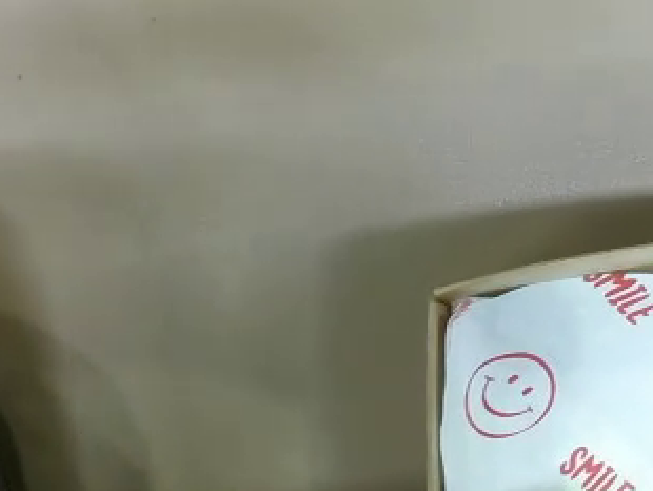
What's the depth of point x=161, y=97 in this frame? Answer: roughly 136 mm
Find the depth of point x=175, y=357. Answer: roughly 142 mm
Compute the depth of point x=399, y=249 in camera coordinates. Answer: roughly 140 mm
